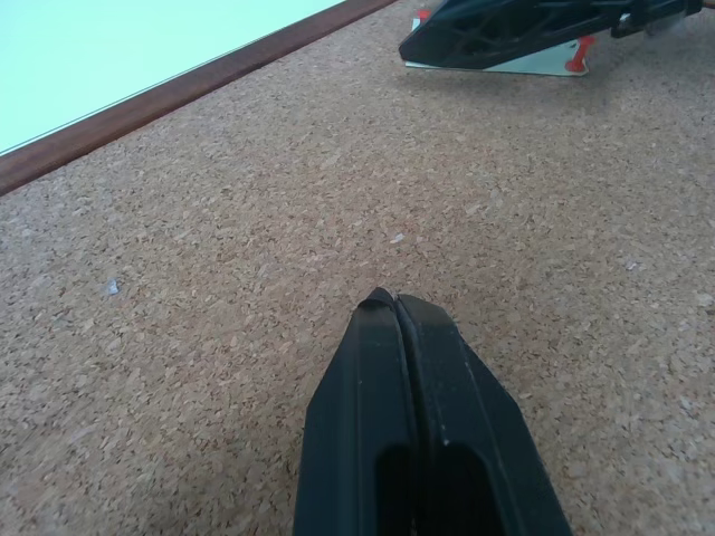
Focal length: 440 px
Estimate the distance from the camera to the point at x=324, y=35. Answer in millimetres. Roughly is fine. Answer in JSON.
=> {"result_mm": 207}
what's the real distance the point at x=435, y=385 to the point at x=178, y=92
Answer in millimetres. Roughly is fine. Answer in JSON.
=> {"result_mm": 162}
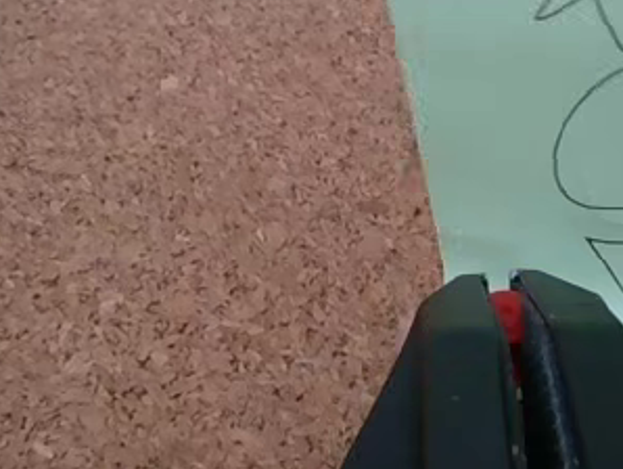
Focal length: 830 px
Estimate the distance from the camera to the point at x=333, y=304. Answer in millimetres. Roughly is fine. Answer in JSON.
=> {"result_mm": 111}
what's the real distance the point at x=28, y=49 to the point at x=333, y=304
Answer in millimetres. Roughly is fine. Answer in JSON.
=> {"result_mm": 75}
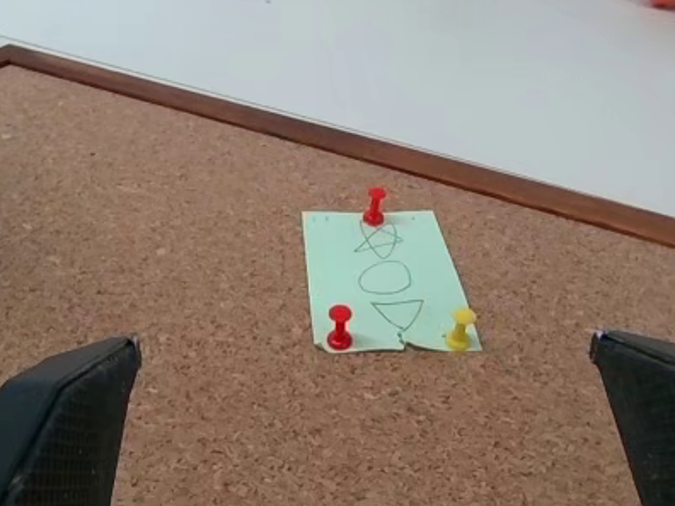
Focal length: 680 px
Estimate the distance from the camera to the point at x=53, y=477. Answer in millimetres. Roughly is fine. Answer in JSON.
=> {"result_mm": 67}
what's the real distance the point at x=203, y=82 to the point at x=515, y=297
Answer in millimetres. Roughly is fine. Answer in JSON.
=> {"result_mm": 239}
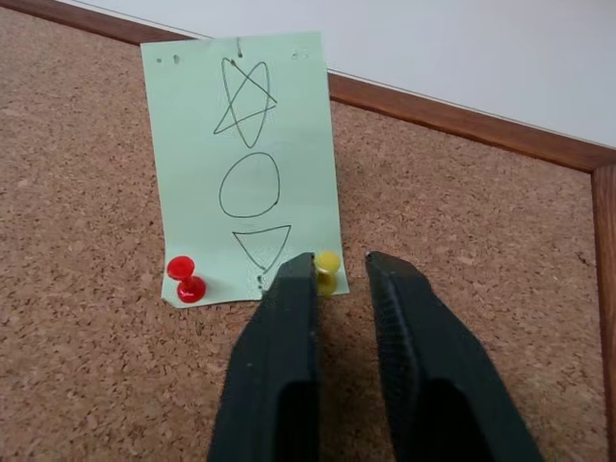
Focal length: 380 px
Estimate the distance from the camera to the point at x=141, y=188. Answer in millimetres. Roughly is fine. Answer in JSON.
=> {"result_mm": 125}
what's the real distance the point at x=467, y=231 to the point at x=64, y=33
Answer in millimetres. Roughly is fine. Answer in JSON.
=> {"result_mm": 218}
